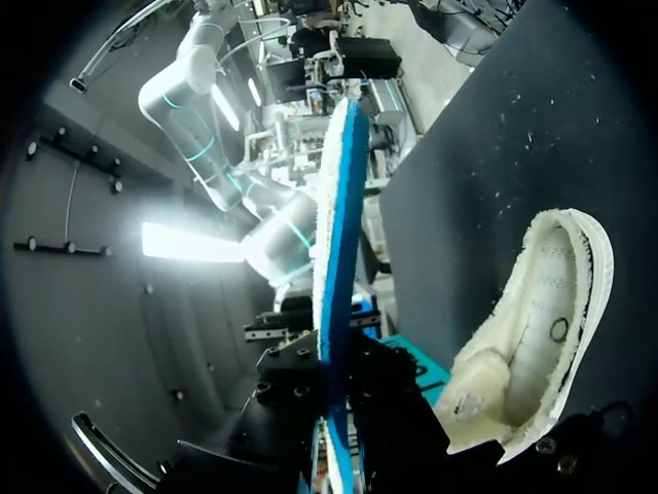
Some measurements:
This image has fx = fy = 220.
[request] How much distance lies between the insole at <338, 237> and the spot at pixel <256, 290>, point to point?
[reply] 593 cm
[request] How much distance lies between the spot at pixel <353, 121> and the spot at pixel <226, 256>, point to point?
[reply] 352 cm
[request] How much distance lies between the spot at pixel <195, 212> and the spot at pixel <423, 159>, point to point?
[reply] 367 cm
